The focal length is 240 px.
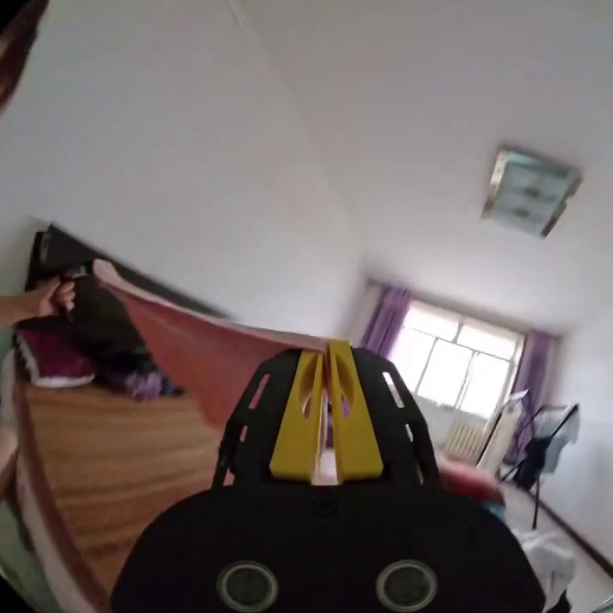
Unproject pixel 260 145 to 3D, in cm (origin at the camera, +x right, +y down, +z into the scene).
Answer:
(-56.7, -185.1, 246.0)

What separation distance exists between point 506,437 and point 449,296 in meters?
3.648

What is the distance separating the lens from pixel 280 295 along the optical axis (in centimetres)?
370.0

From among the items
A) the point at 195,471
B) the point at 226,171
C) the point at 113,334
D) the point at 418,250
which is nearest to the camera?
the point at 195,471

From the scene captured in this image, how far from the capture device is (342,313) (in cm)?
598.3

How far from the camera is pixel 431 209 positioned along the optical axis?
3.295 meters

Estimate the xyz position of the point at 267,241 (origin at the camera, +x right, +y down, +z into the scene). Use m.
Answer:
(-0.521, -0.840, 3.130)

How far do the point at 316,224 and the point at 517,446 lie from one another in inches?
247.54

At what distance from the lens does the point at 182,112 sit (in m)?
1.593

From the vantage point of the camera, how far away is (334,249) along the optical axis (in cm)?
471.7

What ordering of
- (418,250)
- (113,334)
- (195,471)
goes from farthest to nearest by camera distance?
(418,250) > (113,334) > (195,471)

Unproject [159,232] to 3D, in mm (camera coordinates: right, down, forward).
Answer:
(-1299, -646, 1899)

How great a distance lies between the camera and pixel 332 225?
439.4 centimetres

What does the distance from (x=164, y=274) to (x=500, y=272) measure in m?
5.319

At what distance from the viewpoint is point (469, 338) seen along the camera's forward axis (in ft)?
18.684

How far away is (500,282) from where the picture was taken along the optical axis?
4033mm

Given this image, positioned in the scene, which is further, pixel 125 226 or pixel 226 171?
pixel 226 171

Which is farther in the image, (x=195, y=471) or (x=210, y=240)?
(x=210, y=240)

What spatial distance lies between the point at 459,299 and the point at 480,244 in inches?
94.99

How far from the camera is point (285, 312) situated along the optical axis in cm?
390.6

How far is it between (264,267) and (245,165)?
4.275ft

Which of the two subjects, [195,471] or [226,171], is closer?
[195,471]

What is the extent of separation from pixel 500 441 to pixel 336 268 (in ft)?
15.950
